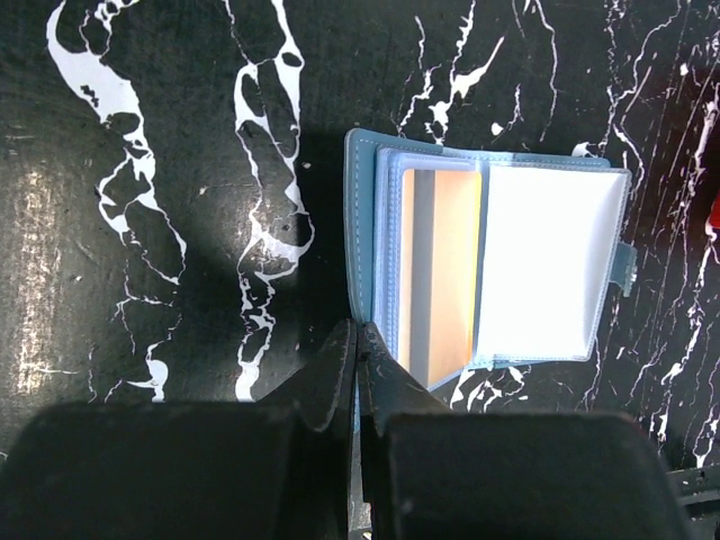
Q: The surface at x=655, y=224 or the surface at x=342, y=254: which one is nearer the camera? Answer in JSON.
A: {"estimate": "surface at x=342, y=254"}
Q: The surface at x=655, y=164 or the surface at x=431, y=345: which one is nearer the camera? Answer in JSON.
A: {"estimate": "surface at x=431, y=345"}
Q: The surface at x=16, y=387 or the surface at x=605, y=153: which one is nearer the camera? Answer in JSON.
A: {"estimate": "surface at x=16, y=387"}
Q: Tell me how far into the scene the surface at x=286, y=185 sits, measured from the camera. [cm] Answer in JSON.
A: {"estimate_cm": 16.6}
